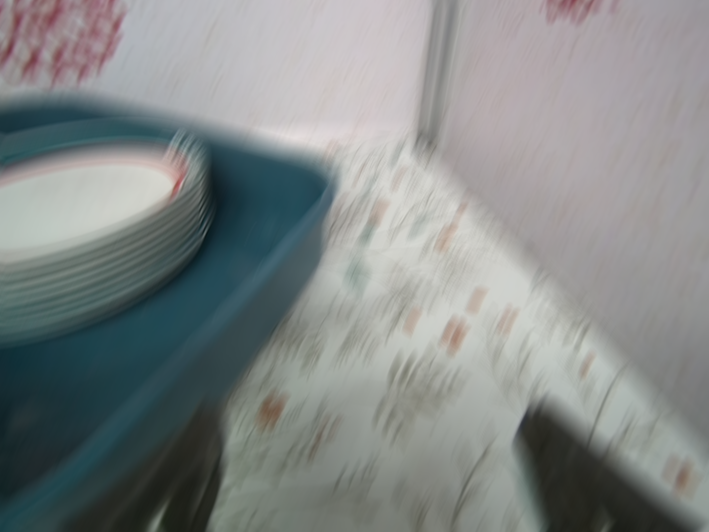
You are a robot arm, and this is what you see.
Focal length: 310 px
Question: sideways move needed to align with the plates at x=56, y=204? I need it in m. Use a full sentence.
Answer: The left/right displacement of the plates at x=56, y=204 relative to the tool tip is 0.236 m to the left.

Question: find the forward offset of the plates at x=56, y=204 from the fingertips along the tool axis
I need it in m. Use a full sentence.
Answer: In the pointing direction, the distance still to close between the jaws and the plates at x=56, y=204 is 0.158 m.

